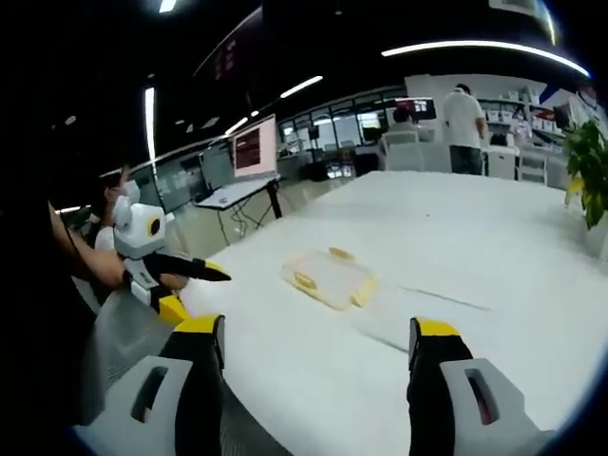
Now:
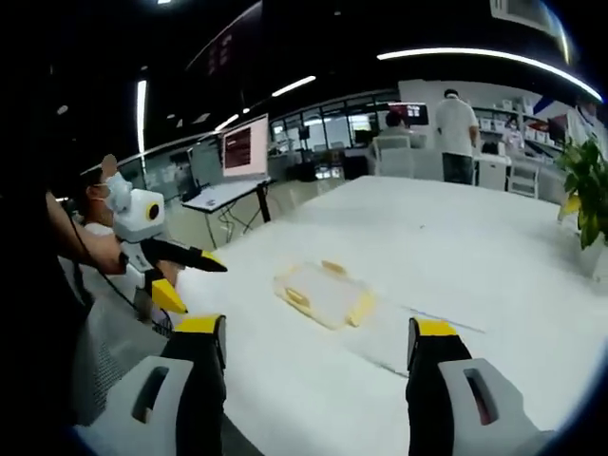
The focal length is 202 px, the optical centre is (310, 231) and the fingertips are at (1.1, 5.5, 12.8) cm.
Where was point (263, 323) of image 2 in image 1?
[272, 306]
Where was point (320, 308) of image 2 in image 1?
[327, 291]
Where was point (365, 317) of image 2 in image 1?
[369, 299]
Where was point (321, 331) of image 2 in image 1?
[327, 311]
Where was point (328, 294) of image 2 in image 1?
[334, 279]
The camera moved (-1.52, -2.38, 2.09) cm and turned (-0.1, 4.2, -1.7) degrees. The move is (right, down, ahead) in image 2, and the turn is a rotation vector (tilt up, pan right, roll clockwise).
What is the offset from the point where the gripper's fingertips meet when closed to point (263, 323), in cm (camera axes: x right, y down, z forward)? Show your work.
Match in image 1: (272, 306)
Lens distortion: too large to triangulate
Estimated depth: about 30.4 cm
Right of the camera: about -7.9 cm
Down from the camera: about 15.3 cm
Offset = (right, down, depth) - fingertips = (-7.9, 15.3, 30.4) - (1.1, 5.5, 12.8) = (-9.0, 9.8, 17.6) cm
Between the fingers? no
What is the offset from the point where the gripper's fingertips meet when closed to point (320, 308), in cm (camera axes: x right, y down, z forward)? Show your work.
Match in image 1: (327, 291)
Lens distortion: too large to triangulate
Estimated depth: about 31.8 cm
Right of the camera: about 1.6 cm
Down from the camera: about 12.8 cm
Offset = (right, down, depth) - fingertips = (1.6, 12.8, 31.8) - (1.1, 5.5, 12.8) = (0.5, 7.3, 19.0) cm
Between the fingers? no
